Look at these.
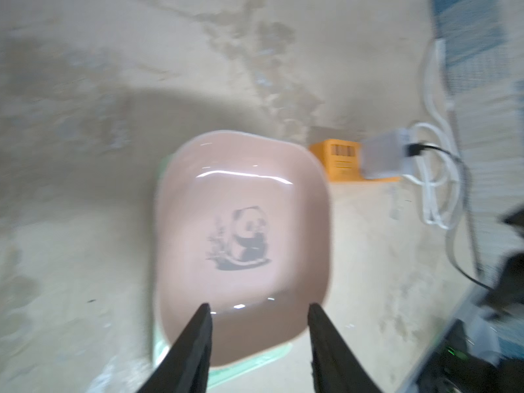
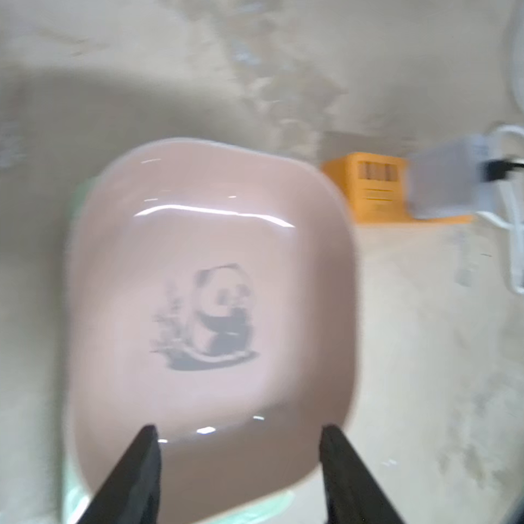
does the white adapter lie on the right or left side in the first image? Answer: right
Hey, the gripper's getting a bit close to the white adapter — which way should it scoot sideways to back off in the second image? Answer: left
